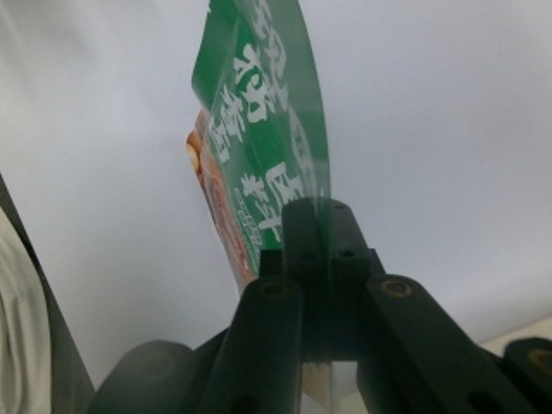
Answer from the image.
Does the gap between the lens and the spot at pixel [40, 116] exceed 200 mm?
yes
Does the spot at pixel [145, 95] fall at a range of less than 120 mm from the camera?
no
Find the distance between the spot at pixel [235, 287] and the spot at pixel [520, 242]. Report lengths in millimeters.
204 mm
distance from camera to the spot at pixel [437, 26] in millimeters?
253 mm
